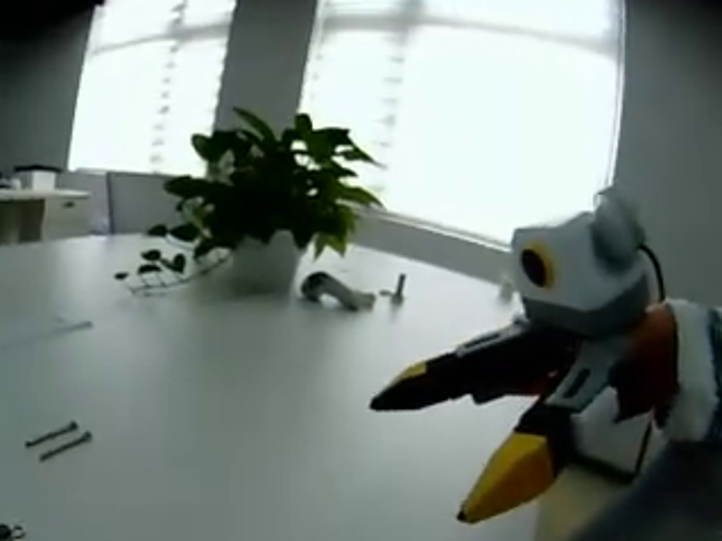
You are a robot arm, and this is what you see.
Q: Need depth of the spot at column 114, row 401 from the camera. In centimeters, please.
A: Roughly 38.9 centimeters.
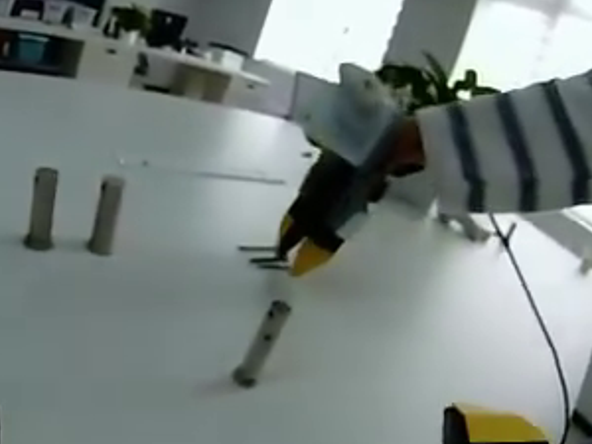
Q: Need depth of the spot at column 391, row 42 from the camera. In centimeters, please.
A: Roughly 302.1 centimeters.
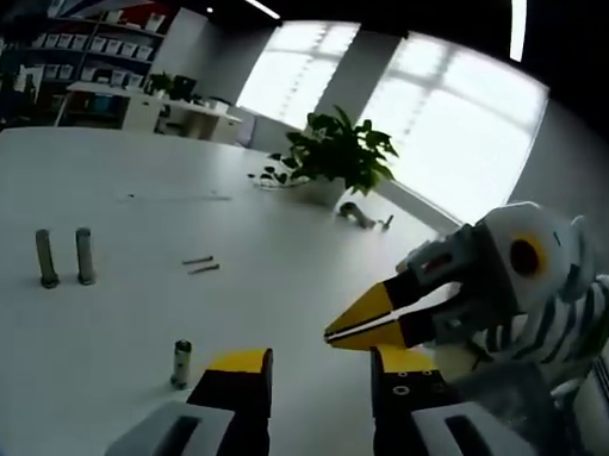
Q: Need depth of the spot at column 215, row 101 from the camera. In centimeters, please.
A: Roughly 336.6 centimeters.
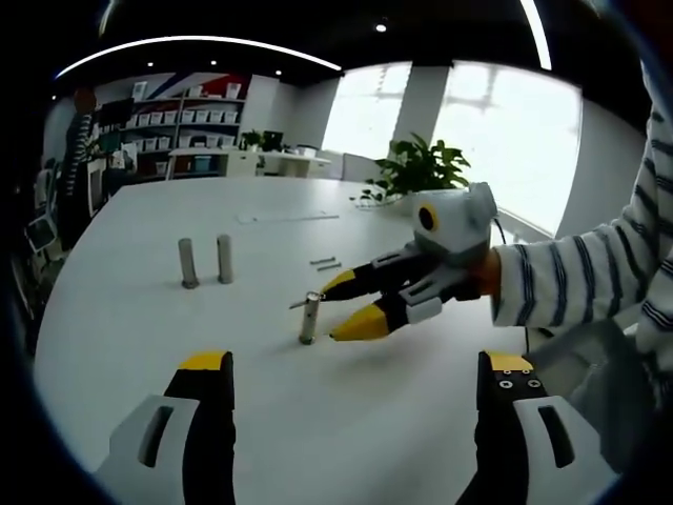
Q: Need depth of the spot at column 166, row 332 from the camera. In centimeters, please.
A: Roughly 17.0 centimeters.
